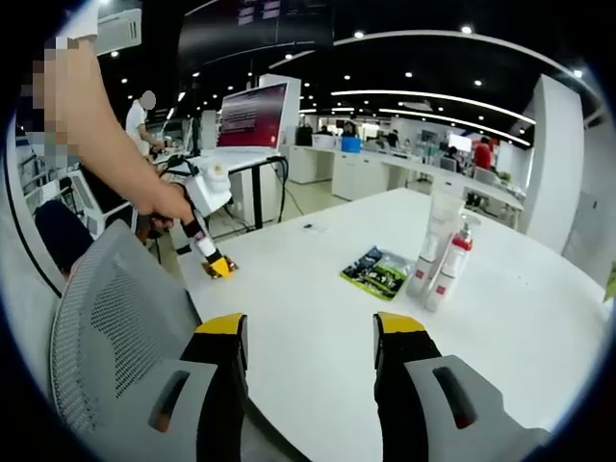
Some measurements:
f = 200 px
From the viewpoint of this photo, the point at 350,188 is 303.3 cm away.
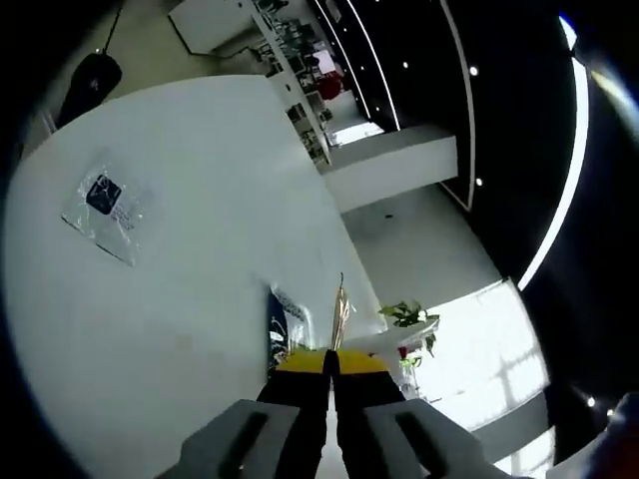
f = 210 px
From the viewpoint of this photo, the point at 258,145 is 33.1 cm away.
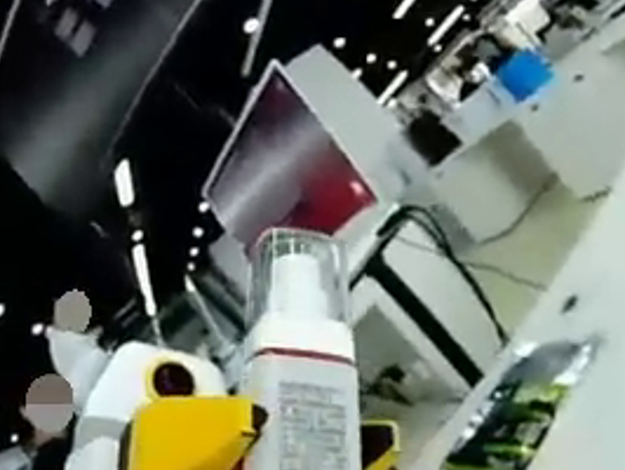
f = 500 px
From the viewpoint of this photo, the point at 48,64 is 68.8 cm away.
